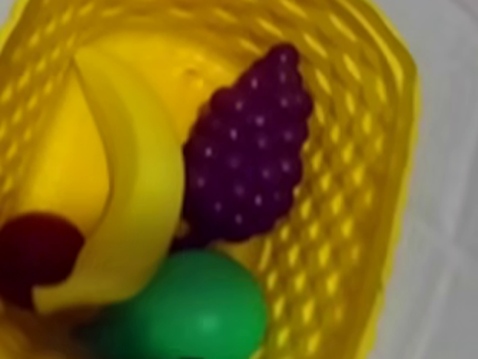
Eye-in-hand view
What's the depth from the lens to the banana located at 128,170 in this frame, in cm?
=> 26.5 cm
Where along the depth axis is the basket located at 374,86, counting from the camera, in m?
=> 0.259 m
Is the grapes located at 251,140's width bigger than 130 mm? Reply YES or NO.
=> NO
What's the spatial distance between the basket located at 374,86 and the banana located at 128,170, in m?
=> 0.129 m
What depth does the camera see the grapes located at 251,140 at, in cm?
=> 26.7 cm
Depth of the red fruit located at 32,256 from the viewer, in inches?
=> 9.3 in
